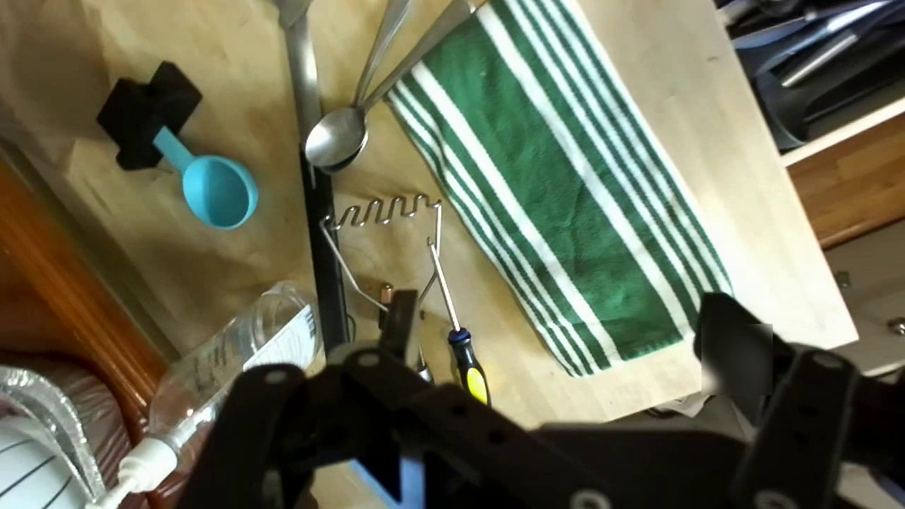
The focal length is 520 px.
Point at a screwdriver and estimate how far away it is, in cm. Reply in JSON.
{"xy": [469, 370], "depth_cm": 52.6}
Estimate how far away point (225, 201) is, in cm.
51.0
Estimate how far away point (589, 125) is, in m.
0.42
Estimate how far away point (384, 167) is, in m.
0.48
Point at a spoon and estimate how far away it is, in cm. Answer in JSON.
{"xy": [337, 138], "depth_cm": 46.5}
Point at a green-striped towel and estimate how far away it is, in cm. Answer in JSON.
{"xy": [520, 115], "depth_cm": 42.2}
